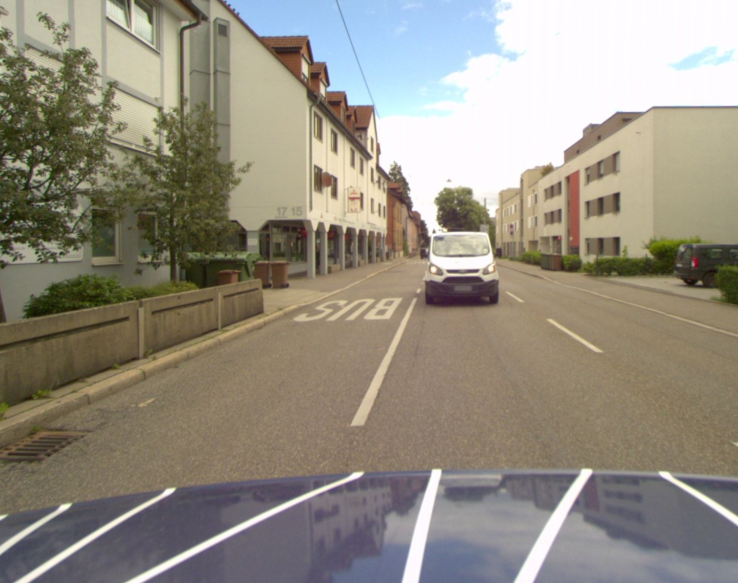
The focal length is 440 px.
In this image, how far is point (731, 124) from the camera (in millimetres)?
21197

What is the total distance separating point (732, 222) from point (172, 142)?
27.2m

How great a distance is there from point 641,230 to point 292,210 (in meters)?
20.1

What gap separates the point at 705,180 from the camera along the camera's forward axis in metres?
21.8

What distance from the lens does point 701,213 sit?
22.1 meters

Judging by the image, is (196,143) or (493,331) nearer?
(493,331)

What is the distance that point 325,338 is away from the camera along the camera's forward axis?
348 inches

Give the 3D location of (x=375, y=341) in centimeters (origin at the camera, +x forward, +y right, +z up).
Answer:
(827, 20, -88)

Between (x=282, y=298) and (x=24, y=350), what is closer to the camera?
(x=24, y=350)

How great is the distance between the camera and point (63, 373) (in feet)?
18.0

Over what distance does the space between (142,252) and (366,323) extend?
6504 millimetres

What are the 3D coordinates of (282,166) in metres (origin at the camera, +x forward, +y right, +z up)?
(21.83, -3.98, 6.10)

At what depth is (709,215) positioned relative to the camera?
866 inches

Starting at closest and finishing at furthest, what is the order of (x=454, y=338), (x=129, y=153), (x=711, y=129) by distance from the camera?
(x=454, y=338)
(x=129, y=153)
(x=711, y=129)

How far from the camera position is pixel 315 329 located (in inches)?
388

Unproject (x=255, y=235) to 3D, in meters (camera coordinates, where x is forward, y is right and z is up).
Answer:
(22.51, -5.26, 2.81)

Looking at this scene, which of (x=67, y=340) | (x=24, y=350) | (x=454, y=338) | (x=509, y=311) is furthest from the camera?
(x=509, y=311)

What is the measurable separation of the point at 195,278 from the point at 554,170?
4477cm

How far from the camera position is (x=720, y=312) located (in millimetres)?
9672

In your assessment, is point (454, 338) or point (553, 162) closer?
point (454, 338)

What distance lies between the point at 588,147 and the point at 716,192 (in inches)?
656

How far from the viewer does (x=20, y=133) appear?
21.1 feet

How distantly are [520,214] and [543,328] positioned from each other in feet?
199
